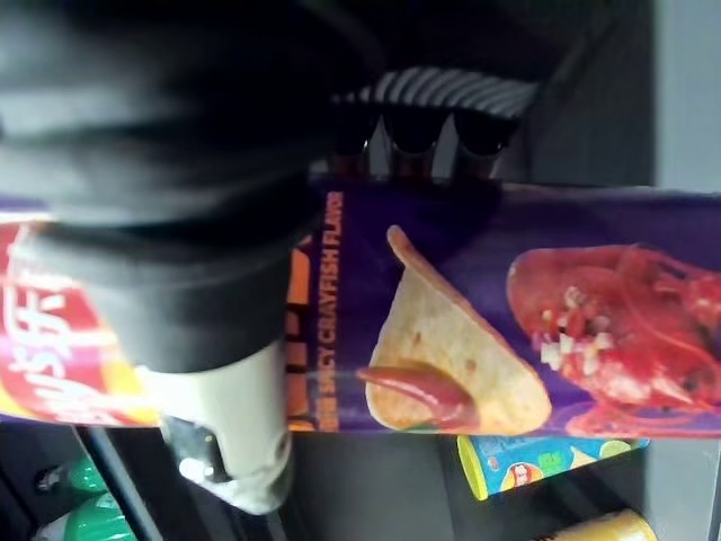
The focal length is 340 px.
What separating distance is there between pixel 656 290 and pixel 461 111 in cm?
6.4

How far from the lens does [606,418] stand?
8.1 centimetres

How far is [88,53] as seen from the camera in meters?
0.035

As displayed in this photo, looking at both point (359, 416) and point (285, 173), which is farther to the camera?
point (359, 416)

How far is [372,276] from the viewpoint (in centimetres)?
7.7

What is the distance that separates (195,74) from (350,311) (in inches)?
2.03

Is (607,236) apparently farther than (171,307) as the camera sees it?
Yes

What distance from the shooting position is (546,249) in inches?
3.10

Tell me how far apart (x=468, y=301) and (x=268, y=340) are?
0.147 feet

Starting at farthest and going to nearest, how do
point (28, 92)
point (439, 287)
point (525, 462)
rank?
point (525, 462)
point (439, 287)
point (28, 92)

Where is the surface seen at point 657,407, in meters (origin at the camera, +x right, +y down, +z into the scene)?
(0.072, 0.029, 0.079)

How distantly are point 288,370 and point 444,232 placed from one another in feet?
0.157

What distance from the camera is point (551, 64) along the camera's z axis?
8.8 cm

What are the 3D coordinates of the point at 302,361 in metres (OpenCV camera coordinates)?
(-0.011, 0.018, 0.078)

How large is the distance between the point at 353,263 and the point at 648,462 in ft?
1.481

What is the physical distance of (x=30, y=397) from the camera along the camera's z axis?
0.084 meters

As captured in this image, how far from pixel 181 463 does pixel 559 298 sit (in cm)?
8.9

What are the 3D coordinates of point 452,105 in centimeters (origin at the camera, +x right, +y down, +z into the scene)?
(2.6, -4.6, 8.9)

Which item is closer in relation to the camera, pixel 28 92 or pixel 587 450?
pixel 28 92

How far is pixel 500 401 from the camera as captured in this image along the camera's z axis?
8.0 centimetres

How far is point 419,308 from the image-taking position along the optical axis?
0.255 feet

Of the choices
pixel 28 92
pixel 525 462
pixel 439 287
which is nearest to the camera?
pixel 28 92

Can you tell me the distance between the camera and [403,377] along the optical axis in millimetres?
78
